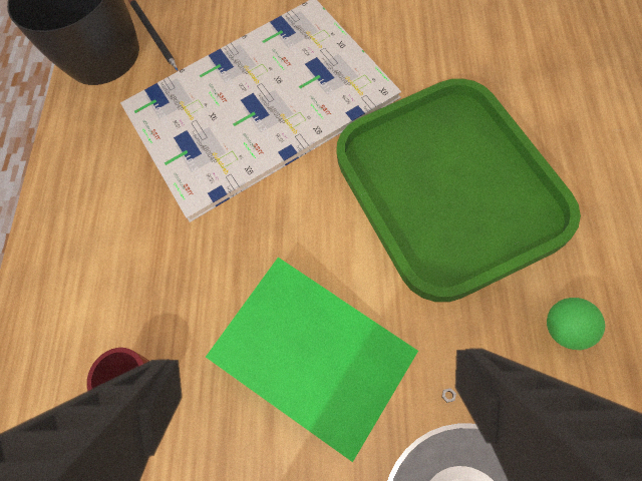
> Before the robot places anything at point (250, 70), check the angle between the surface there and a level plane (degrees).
0
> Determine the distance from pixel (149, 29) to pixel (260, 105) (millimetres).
182
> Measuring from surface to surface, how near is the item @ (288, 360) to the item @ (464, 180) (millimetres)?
40
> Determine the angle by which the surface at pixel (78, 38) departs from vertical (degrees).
2
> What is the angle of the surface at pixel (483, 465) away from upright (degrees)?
51
